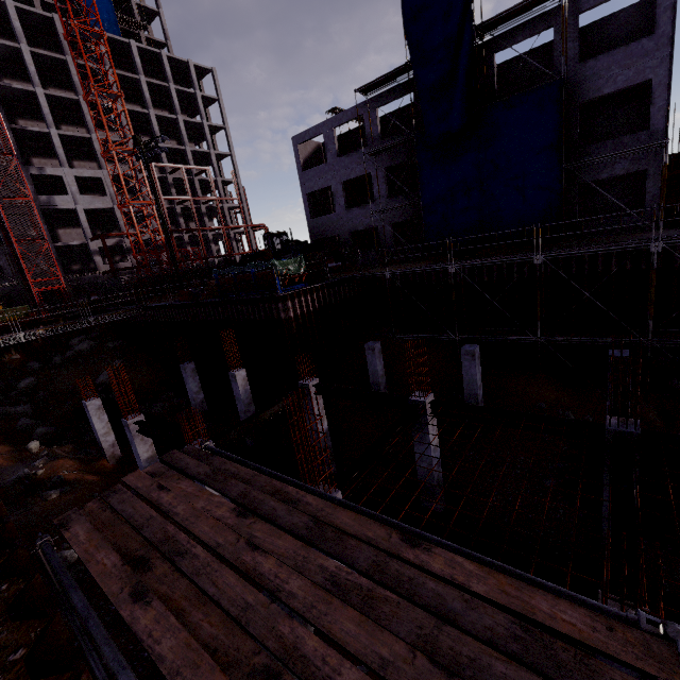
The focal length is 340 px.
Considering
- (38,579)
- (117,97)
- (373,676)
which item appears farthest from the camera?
(117,97)

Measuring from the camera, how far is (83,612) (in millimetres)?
2117

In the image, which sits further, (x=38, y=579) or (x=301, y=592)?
(x=38, y=579)

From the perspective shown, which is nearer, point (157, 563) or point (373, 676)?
point (157, 563)

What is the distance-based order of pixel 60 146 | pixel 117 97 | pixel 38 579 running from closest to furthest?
pixel 38 579, pixel 117 97, pixel 60 146

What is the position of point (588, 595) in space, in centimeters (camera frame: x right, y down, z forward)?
(491, 506, 673)

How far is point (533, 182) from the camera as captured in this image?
18781 millimetres

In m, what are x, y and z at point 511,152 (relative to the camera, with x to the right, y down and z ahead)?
(9.58, -10.47, 18.98)

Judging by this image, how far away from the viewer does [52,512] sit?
1297 centimetres

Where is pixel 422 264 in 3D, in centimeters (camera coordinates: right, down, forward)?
(507, -467, 2092)

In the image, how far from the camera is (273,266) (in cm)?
1797

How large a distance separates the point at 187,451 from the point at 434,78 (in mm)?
24202

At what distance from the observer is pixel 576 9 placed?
55.9 ft

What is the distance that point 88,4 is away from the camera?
4172 cm

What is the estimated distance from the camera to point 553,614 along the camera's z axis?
1.65 m

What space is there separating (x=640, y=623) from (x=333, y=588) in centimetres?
148

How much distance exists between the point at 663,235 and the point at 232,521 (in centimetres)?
2036

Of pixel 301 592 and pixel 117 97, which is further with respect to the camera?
pixel 117 97

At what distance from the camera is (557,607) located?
168 cm

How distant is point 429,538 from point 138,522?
2.30 meters

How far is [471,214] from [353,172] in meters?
10.8

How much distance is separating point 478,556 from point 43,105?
55.1 meters

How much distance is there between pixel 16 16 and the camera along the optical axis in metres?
35.2
